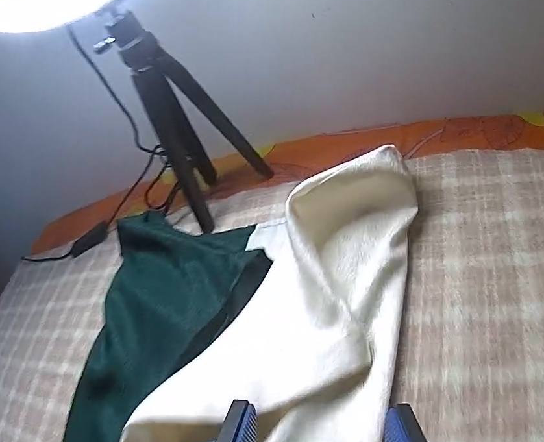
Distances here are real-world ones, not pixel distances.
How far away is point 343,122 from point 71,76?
12.51 inches

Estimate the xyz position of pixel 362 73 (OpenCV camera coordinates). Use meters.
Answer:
(0.080, -0.142, 0.363)

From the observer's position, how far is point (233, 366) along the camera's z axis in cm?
21.2

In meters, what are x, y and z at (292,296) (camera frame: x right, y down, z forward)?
(0.012, 0.045, 0.241)

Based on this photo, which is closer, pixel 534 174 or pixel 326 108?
pixel 534 174

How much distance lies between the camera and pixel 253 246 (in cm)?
29.7

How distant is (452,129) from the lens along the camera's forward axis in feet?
1.06

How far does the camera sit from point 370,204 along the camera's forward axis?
266 millimetres

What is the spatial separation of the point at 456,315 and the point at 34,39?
0.50m

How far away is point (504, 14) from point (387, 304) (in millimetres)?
276

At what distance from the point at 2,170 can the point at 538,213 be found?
0.70m

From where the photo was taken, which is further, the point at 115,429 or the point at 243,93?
the point at 243,93

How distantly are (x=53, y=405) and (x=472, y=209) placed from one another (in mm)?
342

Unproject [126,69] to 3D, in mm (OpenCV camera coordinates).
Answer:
(-160, -171, 409)

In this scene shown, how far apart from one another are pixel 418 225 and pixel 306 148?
0.17m

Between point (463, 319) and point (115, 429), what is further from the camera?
point (115, 429)

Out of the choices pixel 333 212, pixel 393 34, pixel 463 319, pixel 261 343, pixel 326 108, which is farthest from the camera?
pixel 326 108

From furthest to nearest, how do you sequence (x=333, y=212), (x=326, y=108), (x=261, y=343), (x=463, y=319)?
(x=326, y=108)
(x=333, y=212)
(x=261, y=343)
(x=463, y=319)

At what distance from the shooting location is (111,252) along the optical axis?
0.39m

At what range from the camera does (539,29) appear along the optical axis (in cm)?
27.4

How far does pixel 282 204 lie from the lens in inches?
12.78

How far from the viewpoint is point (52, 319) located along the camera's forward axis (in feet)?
1.17

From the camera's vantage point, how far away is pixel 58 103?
17.89 inches
